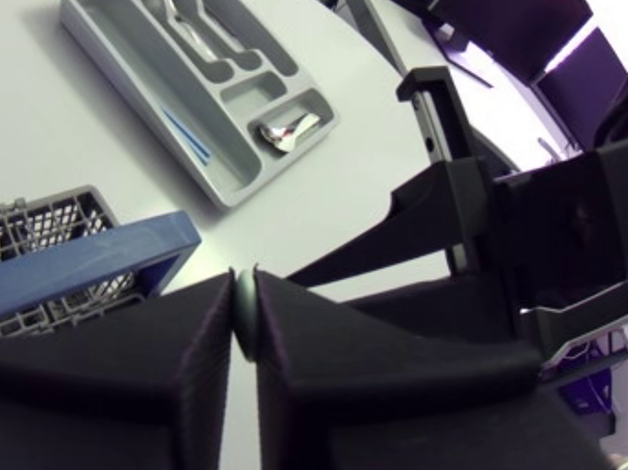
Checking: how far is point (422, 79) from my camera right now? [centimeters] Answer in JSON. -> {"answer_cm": 16.2}
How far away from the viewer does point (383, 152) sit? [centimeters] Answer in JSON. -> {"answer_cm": 69.8}
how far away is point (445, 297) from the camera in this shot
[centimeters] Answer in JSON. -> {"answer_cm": 14.4}
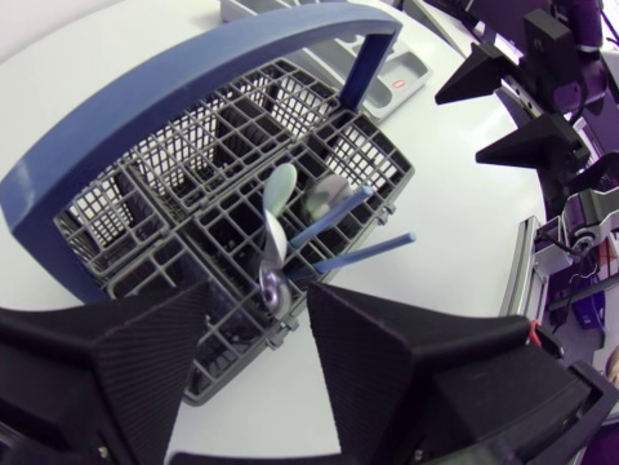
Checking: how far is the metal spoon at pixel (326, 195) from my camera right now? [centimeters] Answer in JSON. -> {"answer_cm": 15.1}
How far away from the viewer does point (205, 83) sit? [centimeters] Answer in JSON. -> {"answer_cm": 6.1}
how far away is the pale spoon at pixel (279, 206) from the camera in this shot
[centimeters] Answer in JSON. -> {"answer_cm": 13.8}
